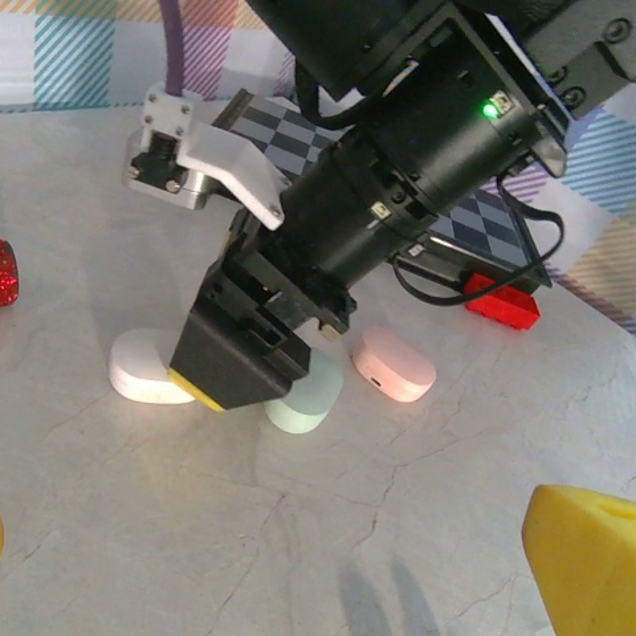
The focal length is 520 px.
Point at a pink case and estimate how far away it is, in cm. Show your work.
Position in the image: (387, 361)
Opposite edges: (362, 340), (426, 391)
Apparent size = √((426 − 362)² + (391 − 340)²) = 82 px
True size ≈ 5.5 cm
Depth = focal length × true size ÷ apparent size = 520 × 5.5 ÷ 82 = 34.9 cm
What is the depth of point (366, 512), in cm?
29.2
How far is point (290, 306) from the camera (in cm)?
22.4
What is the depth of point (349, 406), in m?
0.348
